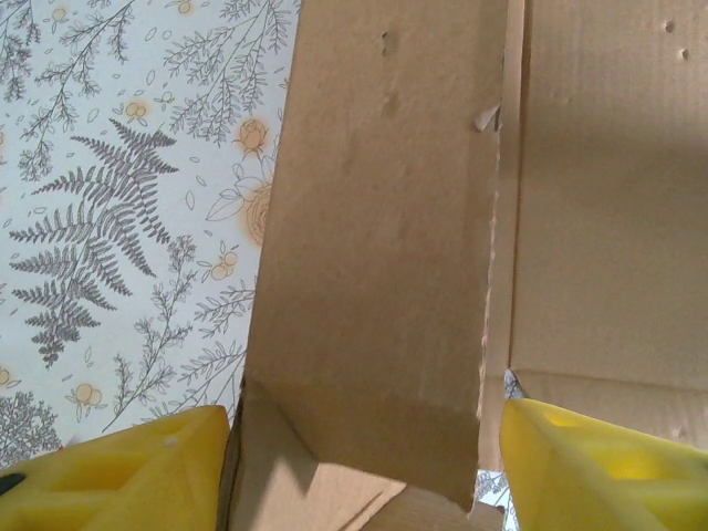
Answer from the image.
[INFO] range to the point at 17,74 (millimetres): 290
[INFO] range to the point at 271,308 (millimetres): 85
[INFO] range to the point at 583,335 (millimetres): 238
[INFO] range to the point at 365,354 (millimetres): 79
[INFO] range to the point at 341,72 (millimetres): 93
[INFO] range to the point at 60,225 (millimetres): 269
